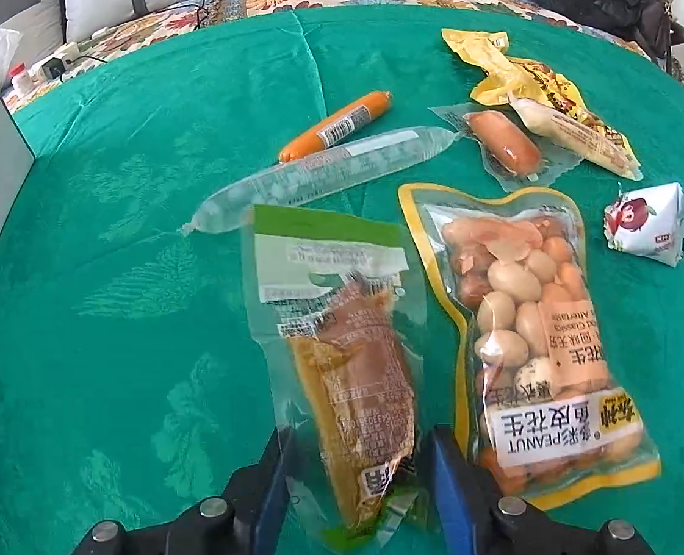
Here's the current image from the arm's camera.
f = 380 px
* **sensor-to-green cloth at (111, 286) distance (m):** 0.162
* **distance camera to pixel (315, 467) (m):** 0.099
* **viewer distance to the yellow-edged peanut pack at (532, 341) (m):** 0.112
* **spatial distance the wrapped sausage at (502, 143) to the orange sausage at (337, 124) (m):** 0.094
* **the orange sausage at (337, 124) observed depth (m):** 0.200
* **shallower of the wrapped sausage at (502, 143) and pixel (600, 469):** pixel (600, 469)
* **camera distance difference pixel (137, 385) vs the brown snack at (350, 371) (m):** 0.026
